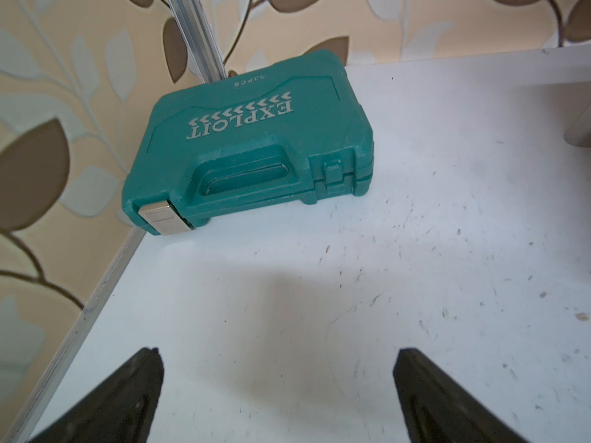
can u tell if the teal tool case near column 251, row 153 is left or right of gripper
left

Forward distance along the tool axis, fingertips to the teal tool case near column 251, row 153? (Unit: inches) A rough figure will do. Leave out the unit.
7

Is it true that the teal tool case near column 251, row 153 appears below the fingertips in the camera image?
no

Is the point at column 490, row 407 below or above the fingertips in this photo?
below

